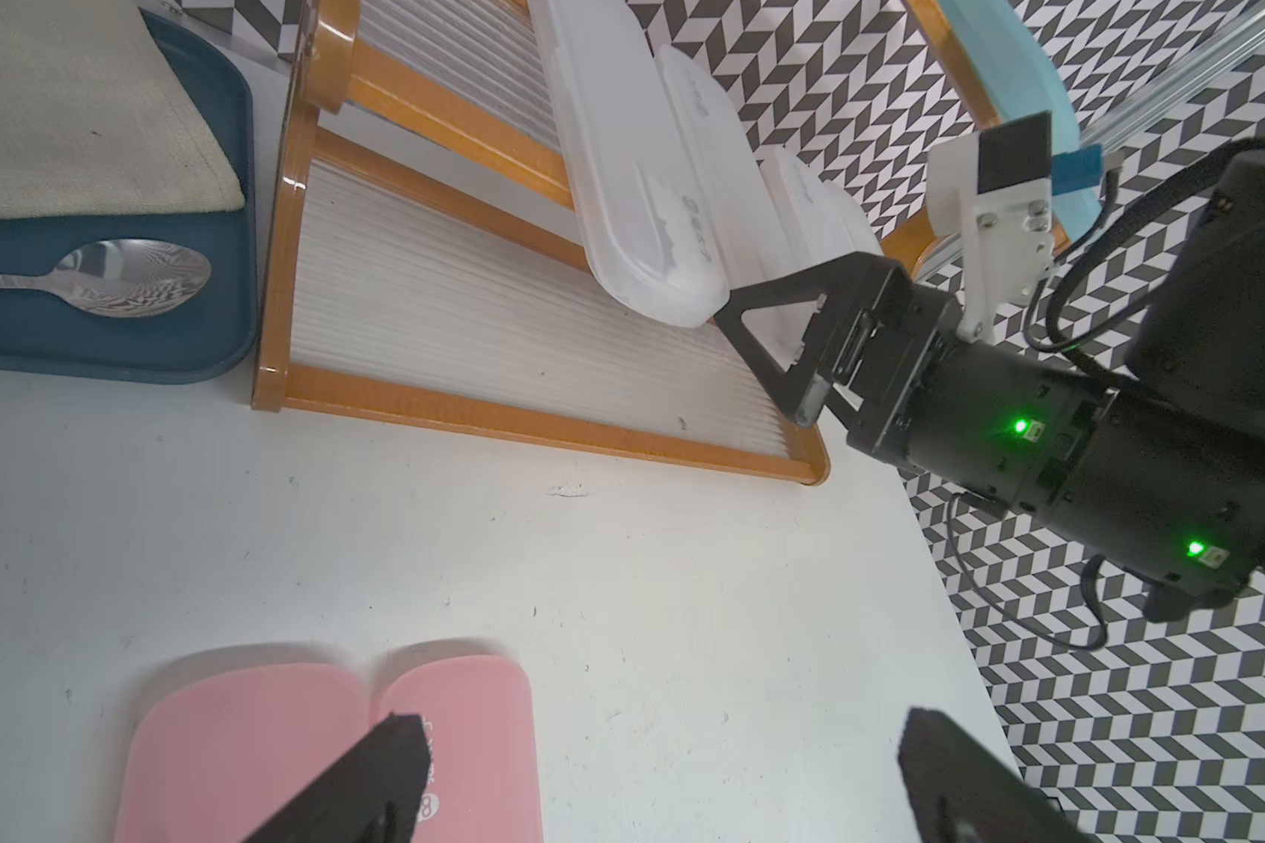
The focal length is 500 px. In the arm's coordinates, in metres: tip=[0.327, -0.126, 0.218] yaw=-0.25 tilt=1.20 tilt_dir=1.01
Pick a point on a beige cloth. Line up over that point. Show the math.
Beige cloth: at (40, 114)
Where the gripper would land: (359, 780)
Offset right in the picture ~ -0.213 m
Offset up in the picture ~ 0.232 m
Picture right, in the arm's axes = (cos(yaw), sin(yaw)) = (cos(-0.25), sin(-0.25)) = (0.969, -0.247)
Picture up, in the arm's axes = (-sin(yaw), cos(yaw)) = (0.247, 0.969)
Move = offset right * picture right + offset up * picture up = -0.213 * (0.969, -0.247) + 0.232 * (0.247, 0.969) = (-0.149, 0.277) m
Target = tip + move = (0.327, -0.126) + (-0.149, 0.277) = (0.178, 0.151) m
Length of the move = sqrt((-0.149)**2 + 0.277**2) = 0.315 m
Lined up before moving (within 0.02 m)? 0.315 >= 0.02, so no
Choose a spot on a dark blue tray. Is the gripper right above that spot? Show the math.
Dark blue tray: at (105, 354)
Where the gripper would land: (359, 780)
Offset right in the picture ~ -0.151 m
Offset up in the picture ~ 0.143 m
Picture right, in the arm's axes = (cos(yaw), sin(yaw)) = (cos(-0.25), sin(-0.25)) = (0.969, -0.247)
Picture up, in the arm's axes = (-sin(yaw), cos(yaw)) = (0.247, 0.969)
Move = offset right * picture right + offset up * picture up = -0.151 * (0.969, -0.247) + 0.143 * (0.247, 0.969) = (-0.111, 0.176) m
Target = tip + move = (0.327, -0.126) + (-0.111, 0.176) = (0.216, 0.050) m
Length of the move = sqrt((-0.111)**2 + 0.176**2) = 0.208 m
Lined up (within 0.02 m)? 0.208 >= 0.02, so no
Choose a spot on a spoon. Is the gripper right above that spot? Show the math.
Spoon: at (125, 279)
Where the gripper would land: (359, 780)
Offset right in the picture ~ -0.157 m
Offset up in the picture ~ 0.171 m
Picture right, in the arm's axes = (cos(yaw), sin(yaw)) = (cos(-0.25), sin(-0.25)) = (0.969, -0.247)
Picture up, in the arm's axes = (-sin(yaw), cos(yaw)) = (0.247, 0.969)
Move = offset right * picture right + offset up * picture up = -0.157 * (0.969, -0.247) + 0.171 * (0.247, 0.969) = (-0.110, 0.204) m
Target = tip + move = (0.327, -0.126) + (-0.110, 0.204) = (0.217, 0.078) m
Length of the move = sqrt((-0.110)**2 + 0.204**2) = 0.232 m
Lined up (within 0.02 m)? 0.232 >= 0.02, so no
